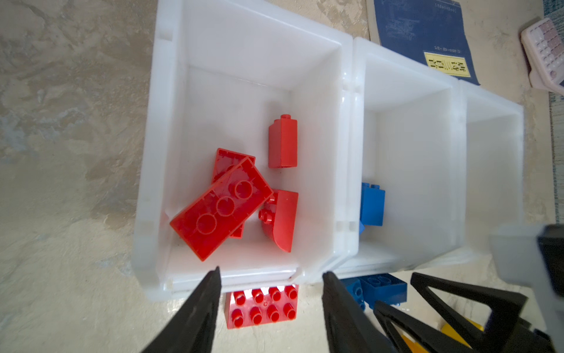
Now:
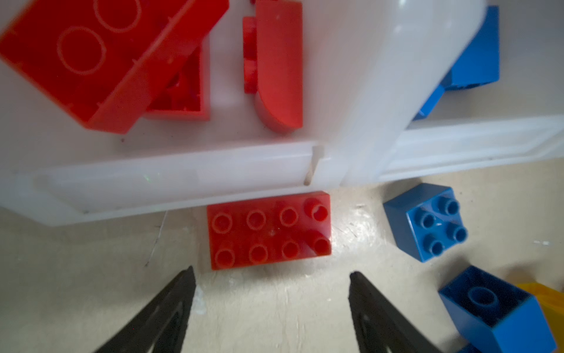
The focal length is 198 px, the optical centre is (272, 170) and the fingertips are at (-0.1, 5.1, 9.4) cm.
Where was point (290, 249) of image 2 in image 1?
[275, 316]
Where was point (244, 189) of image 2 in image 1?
[256, 282]
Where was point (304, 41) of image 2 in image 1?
[297, 211]
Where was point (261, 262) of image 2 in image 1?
[258, 323]
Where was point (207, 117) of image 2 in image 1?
[241, 237]
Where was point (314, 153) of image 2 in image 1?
[297, 270]
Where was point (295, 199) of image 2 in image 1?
[281, 286]
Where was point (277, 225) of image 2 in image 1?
[270, 302]
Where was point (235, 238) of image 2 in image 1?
[246, 309]
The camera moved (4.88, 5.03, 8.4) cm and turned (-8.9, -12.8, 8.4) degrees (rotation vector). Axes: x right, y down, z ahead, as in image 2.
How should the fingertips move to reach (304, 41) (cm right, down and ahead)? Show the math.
Match in image 1: (297, 211)
Lens distortion: small, but non-square pixels can throw off triangulation
Depth ≈ 8.1 cm
Right of the camera ≈ 1.3 cm
Down from the camera ≈ -4.9 cm
Offset = (right, down, depth) - fingertips = (1.3, -4.9, 8.1) - (-0.1, 5.1, 9.4) = (1.4, -10.0, -1.3) cm
Between the fingers? no
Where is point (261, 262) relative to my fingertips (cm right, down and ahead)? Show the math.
Match in image 1: (258, 323)
Lens distortion: small
With the camera's turn undone = (258, 323) rotated by (8.9, 12.8, -8.4) degrees = (320, 279)
Shift in x = 320 - 261 = 59 px
Pixels from centre = 320 - 272 = 48 px
Depth = (focal length × move right - pixels from centre × move ahead) / shift = (198 × 4.88 - 48 × 8.4) / 59 = (966.24 - 403.2) / 59 = 563.04 / 59 = 9.5 cm
Right of the camera ≈ -0.5 cm
Down from the camera ≈ 4.1 cm
Offset = (right, down, depth) - fingertips = (-0.5, 4.1, 9.5) - (-0.1, 5.1, 9.4) = (-0.4, -1.0, 0.1) cm
Between the fingers? maybe
